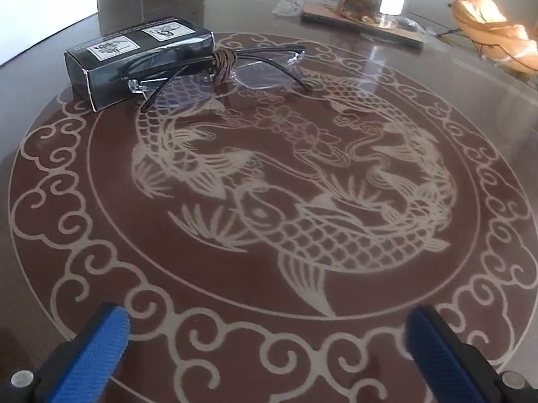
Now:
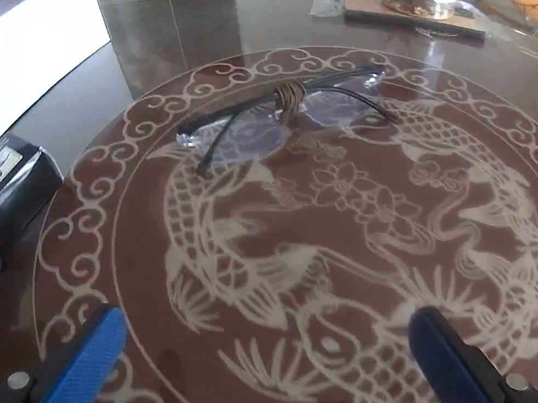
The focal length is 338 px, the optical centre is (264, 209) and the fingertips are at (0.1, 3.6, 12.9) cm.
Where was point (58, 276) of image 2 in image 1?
[37, 163]
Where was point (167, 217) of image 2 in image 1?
[137, 125]
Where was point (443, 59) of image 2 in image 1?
[384, 61]
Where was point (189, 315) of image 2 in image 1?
[146, 186]
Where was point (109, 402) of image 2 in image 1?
[66, 250]
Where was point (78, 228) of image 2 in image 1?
[60, 131]
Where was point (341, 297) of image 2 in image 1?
[271, 184]
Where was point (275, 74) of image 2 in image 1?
[236, 48]
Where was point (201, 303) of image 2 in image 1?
[157, 179]
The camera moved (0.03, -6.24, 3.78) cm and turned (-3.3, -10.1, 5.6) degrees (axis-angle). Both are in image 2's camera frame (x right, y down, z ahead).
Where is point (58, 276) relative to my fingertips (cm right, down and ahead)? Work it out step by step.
In image 1: (37, 163)
Lens distortion: too large to triangulate
Estimated depth ≈ 15.3 cm
Right of the camera ≈ -10.9 cm
Down from the camera ≈ 3.6 cm
Offset = (right, down, depth) − fingertips = (-10.9, 3.6, 15.3) − (0.1, 3.6, 12.9) = (-11.0, 0.0, 2.4) cm
Between the fingers? no
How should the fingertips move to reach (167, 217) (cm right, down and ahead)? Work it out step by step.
In image 1: (137, 125)
Lens distortion: large, but it has little effect on this depth
With the camera's turn undone = (137, 125) rotated by (3.3, 10.1, -5.6) degrees = (192, 118)
Shift in y = 118 − 217 = -99 px
Pixels from centre = 118 − 209 = -91 px
Depth = (focal length × move down − pixels from centre × move ahead) ÷ shift = (338 × (-6.24) − (-91) × 3.78) ÷ (-99) = (-2109.12 − (-343.98)) ÷ (-99) = -1765.14 ÷ (-99) = 17.8 cm
Right of the camera ≈ -5.3 cm
Down from the camera ≈ 0.4 cm
Offset = (right, down, depth) − fingertips = (-5.3, 0.4, 17.8) − (0.1, 3.6, 12.9) = (-5.4, -3.2, 4.9) cm
Between the fingers? no
